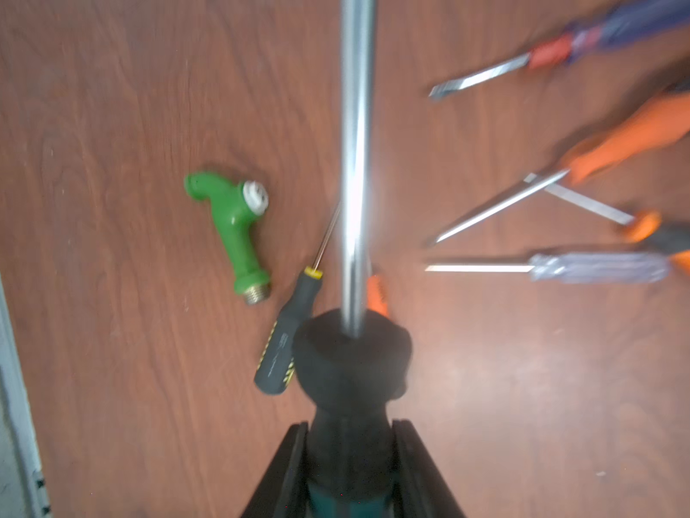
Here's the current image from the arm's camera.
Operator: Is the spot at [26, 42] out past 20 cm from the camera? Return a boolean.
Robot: True
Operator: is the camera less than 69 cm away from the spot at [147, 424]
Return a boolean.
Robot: True
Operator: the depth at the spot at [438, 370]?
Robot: Around 22.1 cm.
